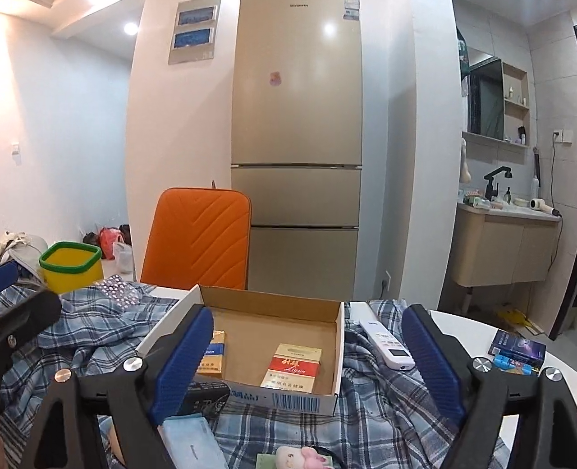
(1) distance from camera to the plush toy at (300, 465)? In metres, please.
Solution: 0.16
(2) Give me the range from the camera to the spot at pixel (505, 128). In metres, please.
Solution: 1.32
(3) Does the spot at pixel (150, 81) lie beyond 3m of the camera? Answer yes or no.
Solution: no
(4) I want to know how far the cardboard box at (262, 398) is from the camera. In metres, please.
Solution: 0.25
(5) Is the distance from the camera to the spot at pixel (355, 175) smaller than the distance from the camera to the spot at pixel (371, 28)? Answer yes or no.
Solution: yes
